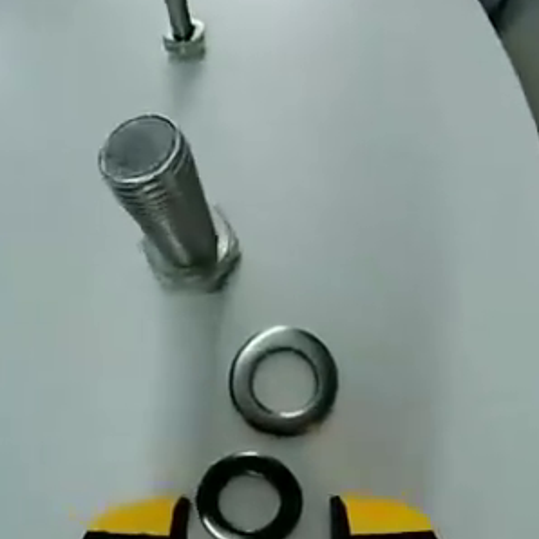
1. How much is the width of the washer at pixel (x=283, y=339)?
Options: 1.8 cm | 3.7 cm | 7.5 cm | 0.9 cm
3.7 cm
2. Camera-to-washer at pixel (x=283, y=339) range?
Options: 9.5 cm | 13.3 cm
13.3 cm
